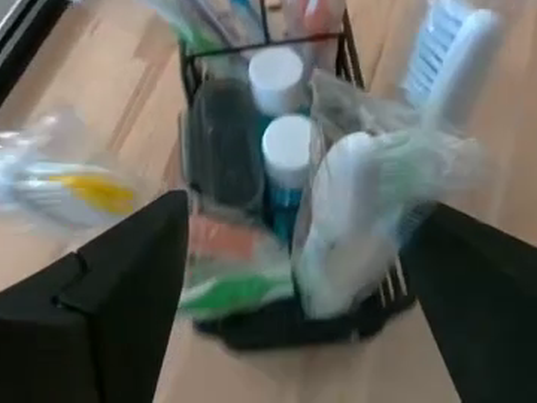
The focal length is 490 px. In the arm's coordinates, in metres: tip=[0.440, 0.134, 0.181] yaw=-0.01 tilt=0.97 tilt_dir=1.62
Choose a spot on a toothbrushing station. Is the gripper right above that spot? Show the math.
Toothbrushing station: pixel (258, 172)
Spot straight below the gripper: (304, 362)
Offset right in the image: about -0.013 m
Offset up in the image: about 0.049 m
Image right, in the arm's axes = (cos(yaw), sin(yaw)) = (cos(-0.01), sin(-0.01)) = (1.000, -0.010)
Image up, in the arm's axes = (-sin(yaw), cos(yaw)) = (0.010, 1.000)
Move = offset right * image right + offset up * image up = -0.013 * (1.000, -0.010) + 0.049 * (0.010, 1.000) = (-0.013, 0.049) m
Target = tip + move = (0.440, 0.134) + (-0.013, 0.049) = (0.427, 0.183) m
Length of the move = sqrt((-0.013)^2 + 0.049^2) = 0.051 m
Lined up (within 0.02 m)? 0.051 >= 0.02, so no
